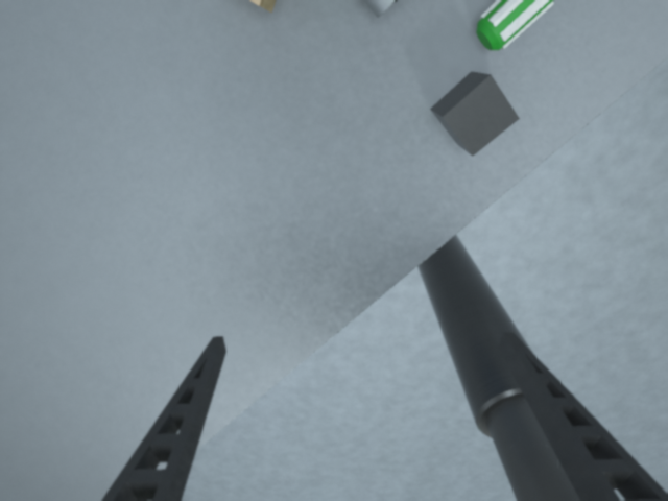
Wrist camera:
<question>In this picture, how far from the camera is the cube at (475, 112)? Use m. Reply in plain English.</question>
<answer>The cube at (475, 112) sits 0.19 m from the camera.</answer>
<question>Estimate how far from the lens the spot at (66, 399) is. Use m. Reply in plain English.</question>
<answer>The camera sees the spot at (66, 399) at a depth of 0.37 m.</answer>
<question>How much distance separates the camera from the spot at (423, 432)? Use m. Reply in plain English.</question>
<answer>The depth of the spot at (423, 432) is 1.92 m.</answer>
